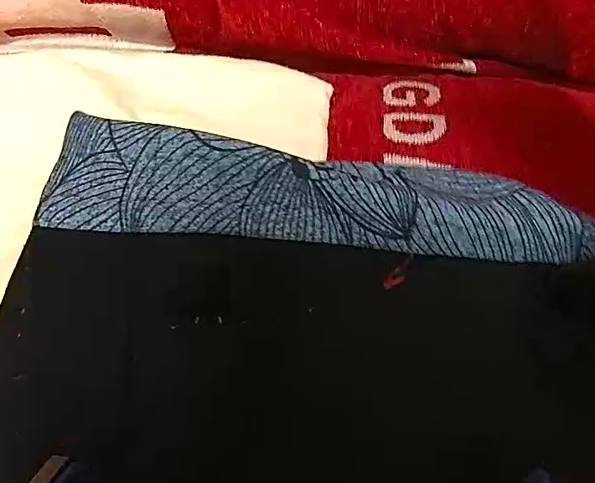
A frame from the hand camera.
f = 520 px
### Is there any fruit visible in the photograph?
No, there is none.

### Say the depth of the black pants near <298, 394>.
The camera is 14.9 centimeters from the black pants near <298, 394>.

### Estimate depth: the surface at <293, 269>.
17.7 centimeters or so.

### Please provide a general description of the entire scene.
A black piece of fabric, possibly a garment, with a blue band patterned with dark curved lines lies in the foreground. Beneath and behind it is a red and cream textile bearing pale lettering. A small red mark or thread is visible near the band, and parts of what may be the gripper appear at the bottom edge.

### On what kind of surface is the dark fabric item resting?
It is resting on a red and cream textile.

